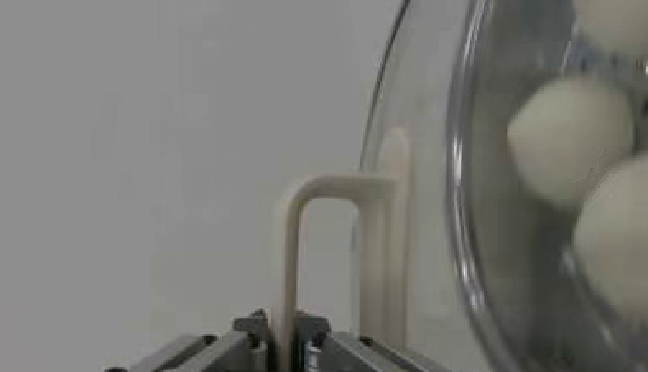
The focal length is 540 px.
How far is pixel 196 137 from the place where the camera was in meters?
0.51

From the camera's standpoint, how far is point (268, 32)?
0.53m

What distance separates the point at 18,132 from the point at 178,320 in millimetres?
236

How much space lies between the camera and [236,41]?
0.52 metres

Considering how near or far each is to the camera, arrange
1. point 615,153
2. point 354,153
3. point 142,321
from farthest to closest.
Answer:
point 354,153 > point 142,321 > point 615,153

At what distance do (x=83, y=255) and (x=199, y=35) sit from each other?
0.785 ft

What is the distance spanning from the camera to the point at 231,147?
1.674ft

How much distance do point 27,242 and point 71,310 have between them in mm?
76

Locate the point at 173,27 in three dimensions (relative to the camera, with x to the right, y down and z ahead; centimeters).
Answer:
(-14.8, -15.6, 51.7)

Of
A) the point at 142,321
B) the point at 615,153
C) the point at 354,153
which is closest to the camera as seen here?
the point at 615,153

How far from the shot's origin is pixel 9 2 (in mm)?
497

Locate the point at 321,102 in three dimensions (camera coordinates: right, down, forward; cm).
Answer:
(-0.4, -8.0, 52.4)

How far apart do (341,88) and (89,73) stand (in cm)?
24.5

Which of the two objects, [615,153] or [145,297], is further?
[145,297]

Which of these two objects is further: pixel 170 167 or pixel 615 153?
pixel 170 167

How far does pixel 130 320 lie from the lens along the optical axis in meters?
0.48

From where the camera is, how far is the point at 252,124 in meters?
0.52

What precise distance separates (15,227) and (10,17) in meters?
0.21

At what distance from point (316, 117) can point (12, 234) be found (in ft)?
1.01

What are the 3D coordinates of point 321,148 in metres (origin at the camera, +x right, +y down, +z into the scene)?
(-0.004, -0.035, 0.519)

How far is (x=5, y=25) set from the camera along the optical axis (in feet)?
1.62

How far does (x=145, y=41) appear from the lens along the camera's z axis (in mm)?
512

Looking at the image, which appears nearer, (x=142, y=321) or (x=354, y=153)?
(x=142, y=321)
